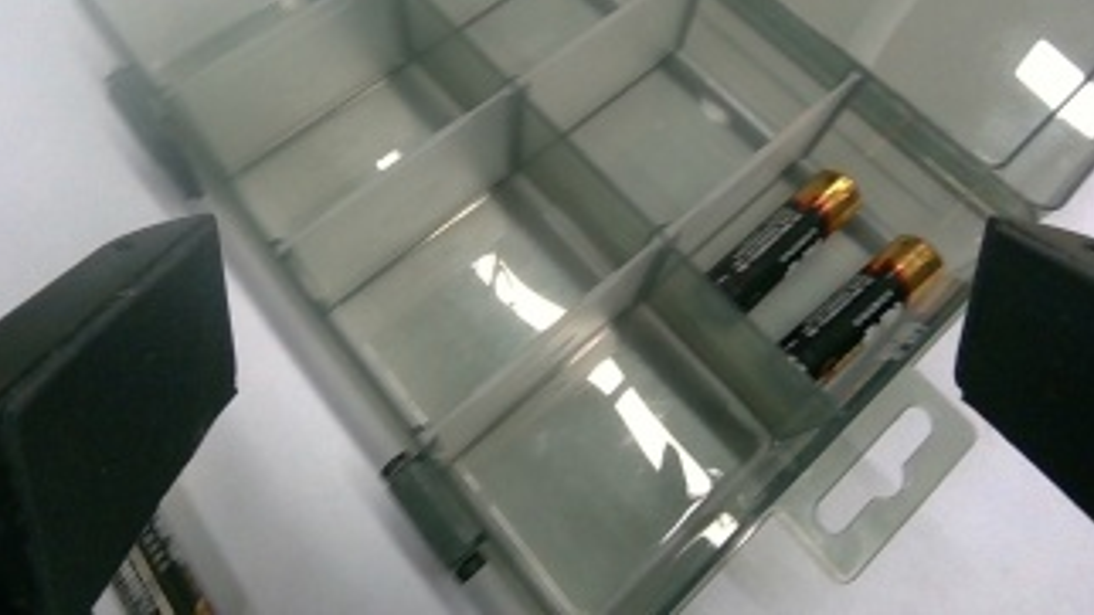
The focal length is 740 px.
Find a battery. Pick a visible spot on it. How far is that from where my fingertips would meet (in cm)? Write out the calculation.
Where the fingertips would meet: at (580, 249), depth ~ 11.2 cm
Battery: at (820, 208), depth ~ 18.5 cm
Forward = object depth - fingertip depth = 18.5 - 11.2 = 7.3 cm
Right of the fingertips ~ 6.6 cm
Down from the fingertips ~ -0.6 cm
Distance = sqrt(forward**2 + right**2 + down**2) = sqrt(7.3**2 + 6.6**2 + (-0.6)**2) = 9.9 cm
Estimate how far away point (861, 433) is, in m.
0.140
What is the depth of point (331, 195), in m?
0.202
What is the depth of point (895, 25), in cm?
22.5
